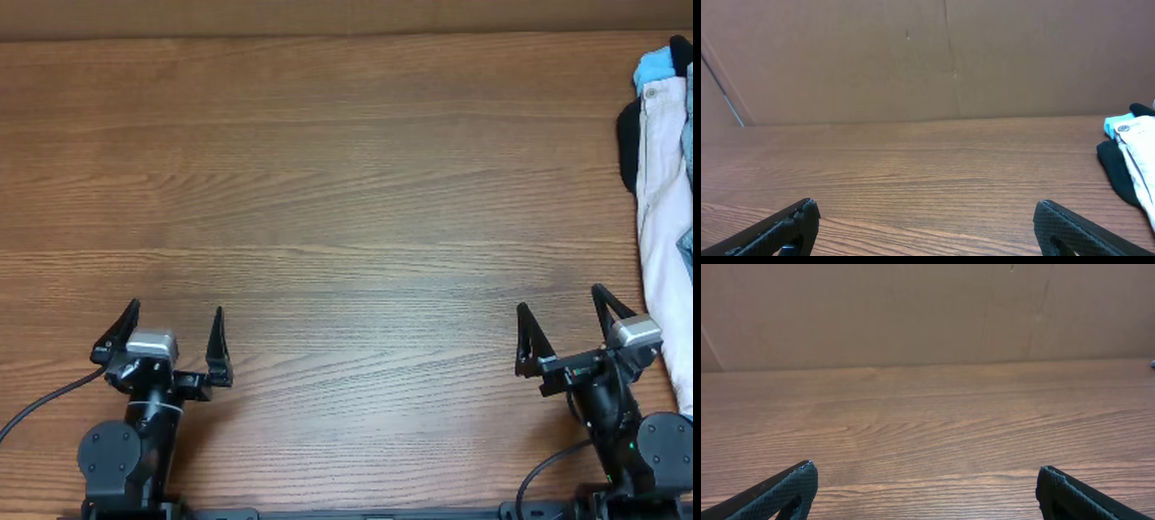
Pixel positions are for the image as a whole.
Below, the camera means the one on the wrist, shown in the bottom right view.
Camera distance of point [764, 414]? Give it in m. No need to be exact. 0.42 m
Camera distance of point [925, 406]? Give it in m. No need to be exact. 0.45 m
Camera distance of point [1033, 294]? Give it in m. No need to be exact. 0.56 m
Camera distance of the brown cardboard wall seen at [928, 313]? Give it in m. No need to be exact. 0.55 m
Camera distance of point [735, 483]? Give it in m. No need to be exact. 0.29 m
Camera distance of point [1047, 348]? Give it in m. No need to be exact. 0.64 m
